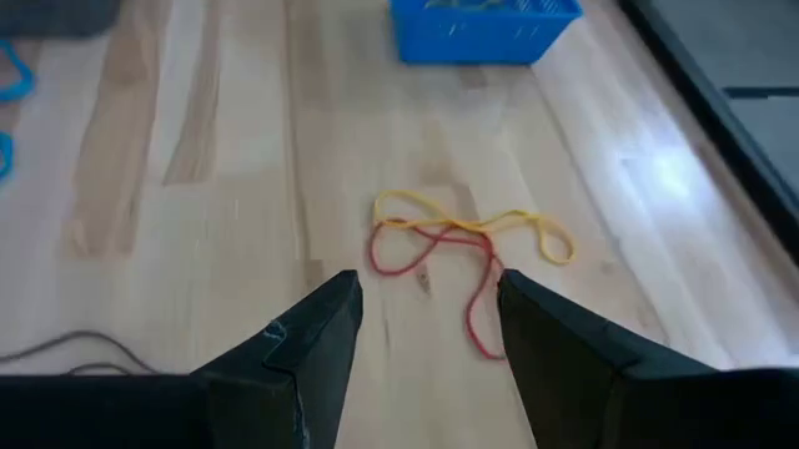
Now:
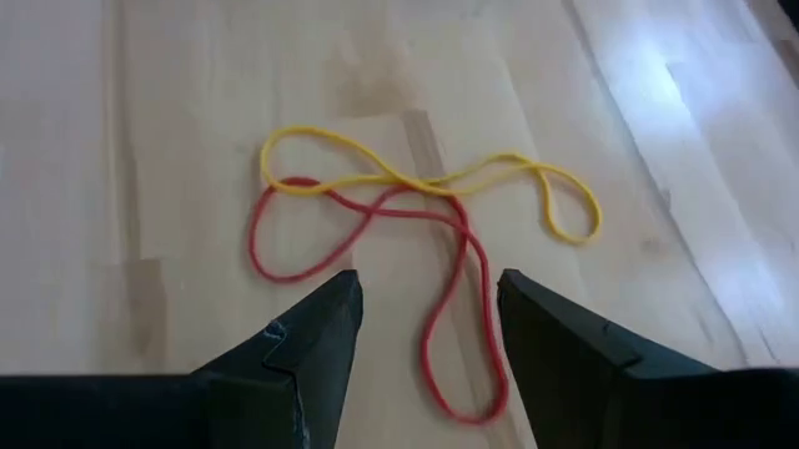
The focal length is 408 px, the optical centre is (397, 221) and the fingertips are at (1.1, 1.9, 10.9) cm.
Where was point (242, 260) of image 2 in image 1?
[366, 263]
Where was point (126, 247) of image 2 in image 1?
[303, 252]
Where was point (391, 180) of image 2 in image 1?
[448, 222]
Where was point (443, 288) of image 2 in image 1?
[479, 283]
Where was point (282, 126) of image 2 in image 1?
[385, 189]
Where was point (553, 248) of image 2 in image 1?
[546, 266]
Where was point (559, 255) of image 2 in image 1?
[550, 270]
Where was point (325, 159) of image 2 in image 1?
[410, 209]
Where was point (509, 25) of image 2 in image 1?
[518, 135]
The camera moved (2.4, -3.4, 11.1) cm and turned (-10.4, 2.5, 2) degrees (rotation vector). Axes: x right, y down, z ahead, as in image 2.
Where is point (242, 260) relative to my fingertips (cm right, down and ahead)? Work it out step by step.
Same point in image 1: (366, 263)
Lens distortion: small
Corrected for the turn = (366, 263) rotated by (10.4, -2.5, -2) degrees = (348, 190)
Parallax in x = 348 − 242 = 106 px
Pixels from centre = 348 − 397 = -49 px
Depth = (focal length × move right − pixels from centre × move ahead) ÷ parallax = (408 × 2.4 − (-49) × 11.1) ÷ 106 = (979.2 − (-543.9)) ÷ 106 = 1523.1 ÷ 106 = 14.4 cm
Right of the camera = (x − centre x) × depth ÷ focal length = (242 − 397) × 14.4 ÷ 408 = -5.5 cm
Down from the camera = (y − centre y) × depth ÷ focal length = (260 − 221) × 14.4 ÷ 408 = 1.4 cm
From the fingertips = (right, down, depth) − fingertips = (-5.5, 1.4, 14.4) − (1.1, 1.9, 10.9) = (-6.6, -0.5, 3.5) cm
Between the fingers? no
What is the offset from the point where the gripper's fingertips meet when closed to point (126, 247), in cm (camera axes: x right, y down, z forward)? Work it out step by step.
Same point in image 1: (303, 252)
Lens distortion: small
Corrected for the turn = (303, 252) rotated by (10.4, -2.5, -2) degrees = (284, 181)
Parallax in x = 284 − 126 = 158 px
Pixels from centre = 284 − 397 = -113 px
Depth = (focal length × move right − pixels from centre × move ahead) ÷ parallax = (408 × 2.4 − (-113) × 11.1) ÷ 158 = (979.2 − (-1254.3)) ÷ 158 = 2233.5 ÷ 158 = 14.1 cm
Right of the camera = (x − centre x) × depth ÷ focal length = (126 − 397) × 14.1 ÷ 408 = -9.4 cm
Down from the camera = (y − centre y) × depth ÷ focal length = (247 − 221) × 14.1 ÷ 408 = 0.9 cm
From the fingertips = (right, down, depth) − fingertips = (-9.4, 0.9, 14.1) − (1.1, 1.9, 10.9) = (-10.5, -1.0, 3.2) cm
Between the fingers? no
